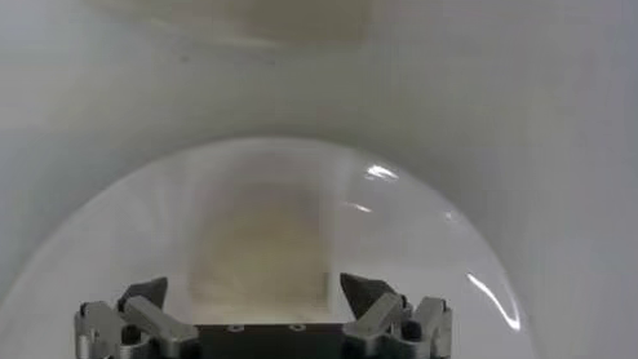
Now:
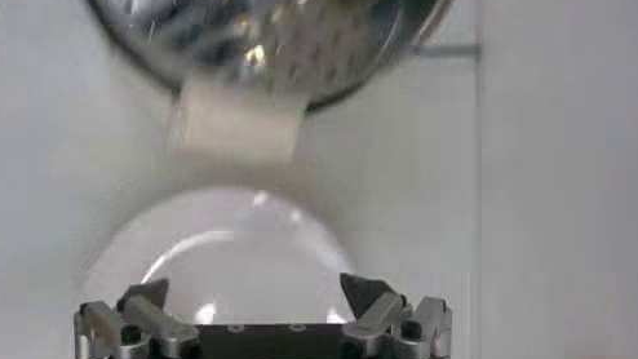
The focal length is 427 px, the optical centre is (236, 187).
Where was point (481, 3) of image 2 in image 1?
out of view
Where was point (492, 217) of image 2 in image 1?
out of view
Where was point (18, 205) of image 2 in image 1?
out of view
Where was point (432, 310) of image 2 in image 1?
on the gripper
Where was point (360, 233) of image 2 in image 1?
[515, 208]
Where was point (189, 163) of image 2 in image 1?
[186, 91]
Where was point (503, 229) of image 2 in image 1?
out of view
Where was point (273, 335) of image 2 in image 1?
on the gripper
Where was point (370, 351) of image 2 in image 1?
on the gripper
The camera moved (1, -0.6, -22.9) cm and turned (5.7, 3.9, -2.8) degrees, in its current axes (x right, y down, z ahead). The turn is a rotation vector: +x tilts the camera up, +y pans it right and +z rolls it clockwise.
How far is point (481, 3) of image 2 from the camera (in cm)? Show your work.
Same point in image 1: out of view, so can't triangulate
Estimated depth: about 56.1 cm
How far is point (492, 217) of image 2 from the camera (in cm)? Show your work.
Same point in image 1: out of view, so can't triangulate
Estimated depth: about 52.6 cm
